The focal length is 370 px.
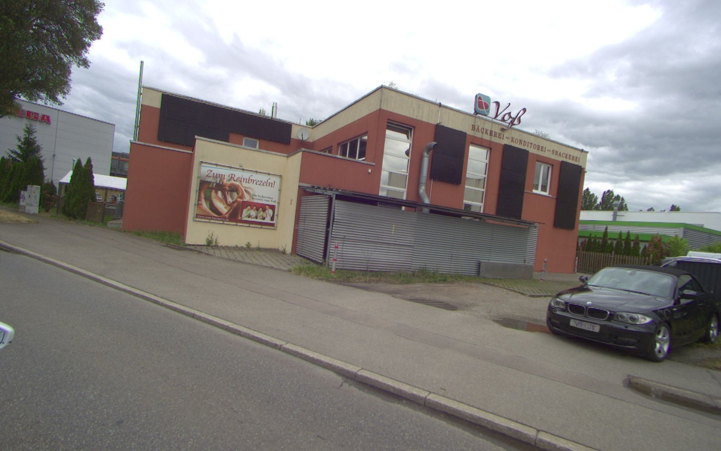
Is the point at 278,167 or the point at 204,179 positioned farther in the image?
the point at 278,167

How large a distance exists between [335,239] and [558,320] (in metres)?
6.51

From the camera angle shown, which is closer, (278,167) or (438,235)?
(438,235)

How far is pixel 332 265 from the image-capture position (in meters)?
11.2

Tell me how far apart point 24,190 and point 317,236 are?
80.9 feet

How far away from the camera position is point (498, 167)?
18.1 metres

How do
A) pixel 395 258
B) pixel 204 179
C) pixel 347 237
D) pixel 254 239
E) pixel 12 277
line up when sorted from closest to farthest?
pixel 12 277 < pixel 347 237 < pixel 395 258 < pixel 204 179 < pixel 254 239

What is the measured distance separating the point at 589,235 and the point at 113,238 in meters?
30.0

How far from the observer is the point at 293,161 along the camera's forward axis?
14.7 metres

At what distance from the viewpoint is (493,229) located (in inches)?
556

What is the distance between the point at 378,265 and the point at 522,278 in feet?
22.3

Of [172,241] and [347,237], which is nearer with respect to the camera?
[347,237]

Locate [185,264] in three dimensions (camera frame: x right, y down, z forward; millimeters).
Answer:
(-4836, 755, 10157)

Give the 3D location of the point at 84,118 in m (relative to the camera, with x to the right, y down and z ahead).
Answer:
(-41.46, -16.77, 55.29)

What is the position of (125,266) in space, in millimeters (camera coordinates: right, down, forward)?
(-5768, 721, 9015)

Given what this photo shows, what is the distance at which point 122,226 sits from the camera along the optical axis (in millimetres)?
18042

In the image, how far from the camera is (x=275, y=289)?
822 centimetres

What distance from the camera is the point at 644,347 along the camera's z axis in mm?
5631

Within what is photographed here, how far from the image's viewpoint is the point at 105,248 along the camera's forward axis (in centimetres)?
1159

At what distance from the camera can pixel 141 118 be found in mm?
18768

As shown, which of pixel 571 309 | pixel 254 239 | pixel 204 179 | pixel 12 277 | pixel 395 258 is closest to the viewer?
pixel 571 309

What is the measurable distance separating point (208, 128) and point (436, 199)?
12811mm

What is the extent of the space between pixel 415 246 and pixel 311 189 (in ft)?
13.2
